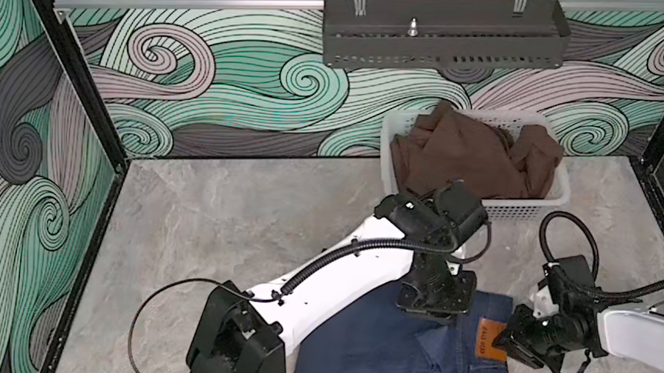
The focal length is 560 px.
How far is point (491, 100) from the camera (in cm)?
119.3
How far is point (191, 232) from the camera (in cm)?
112.1
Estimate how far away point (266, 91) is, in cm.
117.2
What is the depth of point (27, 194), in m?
0.954
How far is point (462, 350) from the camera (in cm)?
93.0
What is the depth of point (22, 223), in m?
0.940
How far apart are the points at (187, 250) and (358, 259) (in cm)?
61.3
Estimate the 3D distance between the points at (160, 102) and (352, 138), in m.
0.415
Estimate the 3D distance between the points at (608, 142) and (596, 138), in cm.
3.1
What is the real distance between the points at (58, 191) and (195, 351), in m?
0.660
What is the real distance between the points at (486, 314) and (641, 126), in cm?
61.2
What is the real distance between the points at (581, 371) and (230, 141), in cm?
85.4
